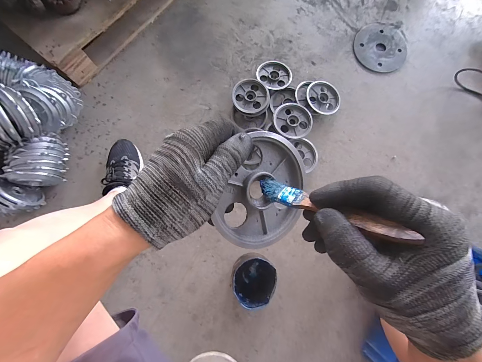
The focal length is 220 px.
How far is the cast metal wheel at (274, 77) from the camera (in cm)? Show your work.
Edges: (256, 75), (292, 75)
Actual size parallel to the image plane ≈ 12.9 cm
Apparent size = 292 − 256 = 36 px
Depth = focal length × actual size / apparent size = 220 × 12.9 / 36 = 78.8 cm
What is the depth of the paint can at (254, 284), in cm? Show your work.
Edges: (252, 252), (252, 309)
Actual size parallel to the image plane ≈ 16.3 cm
Apparent size = 309 − 252 = 57 px
Depth = focal length × actual size / apparent size = 220 × 16.3 / 57 = 62.9 cm
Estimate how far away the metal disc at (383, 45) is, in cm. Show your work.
Edges: (352, 47), (407, 47)
Actual size parallel to the image plane ≈ 20.4 cm
Apparent size = 407 − 352 = 55 px
Depth = focal length × actual size / apparent size = 220 × 20.4 / 55 = 81.6 cm
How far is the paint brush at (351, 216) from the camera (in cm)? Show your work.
Edges: (260, 185), (421, 243)
Actual size parallel to the image plane ≈ 14.7 cm
Apparent size = √((421 − 260)² + (243 − 185)²) = 171 px
Depth = focal length × actual size / apparent size = 220 × 14.7 / 171 = 18.9 cm
